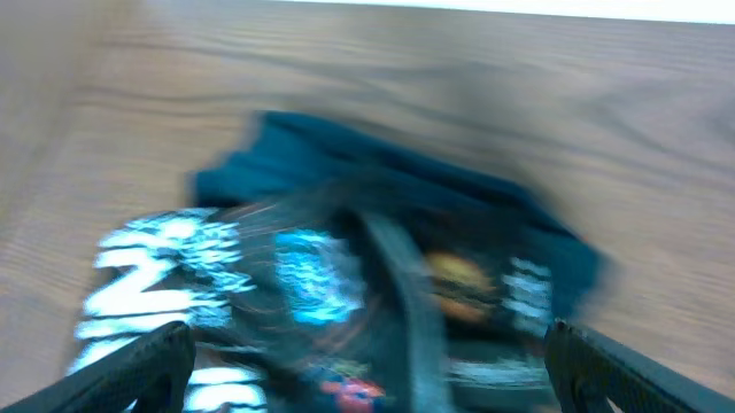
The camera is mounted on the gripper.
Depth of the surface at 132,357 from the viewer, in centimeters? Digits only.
7.3
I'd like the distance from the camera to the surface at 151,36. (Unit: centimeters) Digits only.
42.5
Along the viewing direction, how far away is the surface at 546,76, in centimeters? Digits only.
32.8
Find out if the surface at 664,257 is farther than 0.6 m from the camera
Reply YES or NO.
NO
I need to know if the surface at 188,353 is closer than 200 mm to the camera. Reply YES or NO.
YES
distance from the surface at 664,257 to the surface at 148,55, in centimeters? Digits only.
52.7
